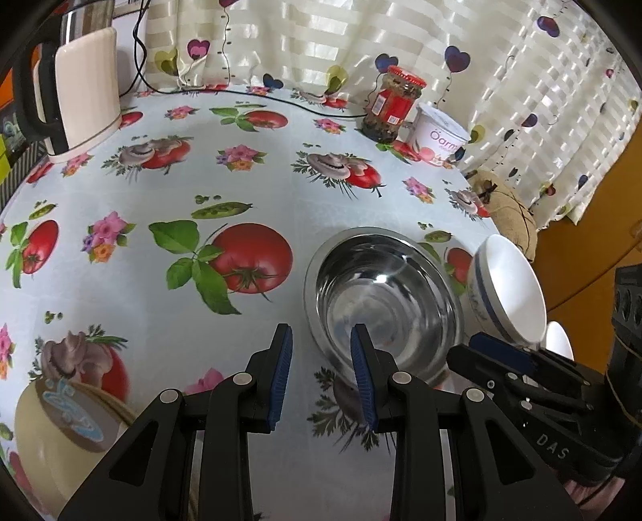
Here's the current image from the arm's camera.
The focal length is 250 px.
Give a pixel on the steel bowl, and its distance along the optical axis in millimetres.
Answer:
(385, 301), 198 millimeters
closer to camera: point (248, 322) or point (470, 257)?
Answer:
point (248, 322)
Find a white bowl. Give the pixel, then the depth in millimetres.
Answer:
(510, 293), 205 millimeters
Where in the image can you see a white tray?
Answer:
white tray not found
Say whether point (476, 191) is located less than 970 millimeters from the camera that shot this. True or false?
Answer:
true
